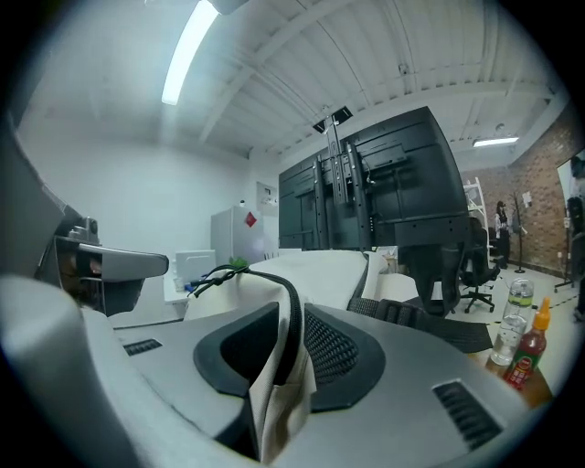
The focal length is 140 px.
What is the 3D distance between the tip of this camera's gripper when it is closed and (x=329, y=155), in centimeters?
83.2

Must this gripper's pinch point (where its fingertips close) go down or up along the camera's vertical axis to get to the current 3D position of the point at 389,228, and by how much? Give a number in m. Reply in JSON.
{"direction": "up", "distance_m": 0.071}

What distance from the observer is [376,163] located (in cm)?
54.0

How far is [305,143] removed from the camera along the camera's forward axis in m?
2.33

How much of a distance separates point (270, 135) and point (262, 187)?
981 mm

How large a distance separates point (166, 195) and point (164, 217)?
300mm

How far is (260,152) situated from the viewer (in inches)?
99.63

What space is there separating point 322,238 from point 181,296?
2.949 ft

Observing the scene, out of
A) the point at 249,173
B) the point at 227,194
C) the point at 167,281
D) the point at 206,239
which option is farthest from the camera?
the point at 249,173

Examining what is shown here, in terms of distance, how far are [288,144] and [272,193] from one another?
104.2 cm

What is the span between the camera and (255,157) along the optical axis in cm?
243.1

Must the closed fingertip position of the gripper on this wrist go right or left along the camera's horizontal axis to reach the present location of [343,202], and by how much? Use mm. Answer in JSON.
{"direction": "right", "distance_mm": 265}

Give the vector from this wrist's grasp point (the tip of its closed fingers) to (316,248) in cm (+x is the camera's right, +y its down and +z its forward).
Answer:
(16.2, 4.2, 73.6)

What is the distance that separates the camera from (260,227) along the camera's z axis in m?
1.87

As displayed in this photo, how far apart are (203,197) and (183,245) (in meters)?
0.74

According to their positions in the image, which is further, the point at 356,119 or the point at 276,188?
the point at 276,188

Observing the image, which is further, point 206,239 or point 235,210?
point 206,239

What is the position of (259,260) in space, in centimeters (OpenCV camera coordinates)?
(-43.7, 36.5, 180.2)

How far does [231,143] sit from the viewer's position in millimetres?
2196

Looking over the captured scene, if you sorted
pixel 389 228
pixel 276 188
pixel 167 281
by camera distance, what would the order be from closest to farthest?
1. pixel 389 228
2. pixel 167 281
3. pixel 276 188

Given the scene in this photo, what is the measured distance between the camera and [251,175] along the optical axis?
236.7 cm

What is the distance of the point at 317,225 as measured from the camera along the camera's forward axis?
0.72 m

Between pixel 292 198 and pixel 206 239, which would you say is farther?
pixel 206 239

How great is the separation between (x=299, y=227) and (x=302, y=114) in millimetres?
1975

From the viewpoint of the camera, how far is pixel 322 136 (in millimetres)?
2108

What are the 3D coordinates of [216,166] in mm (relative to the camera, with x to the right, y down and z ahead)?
(-1244, -1089, 1984)

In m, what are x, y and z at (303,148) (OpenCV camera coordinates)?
(0.230, -1.598, 2.372)
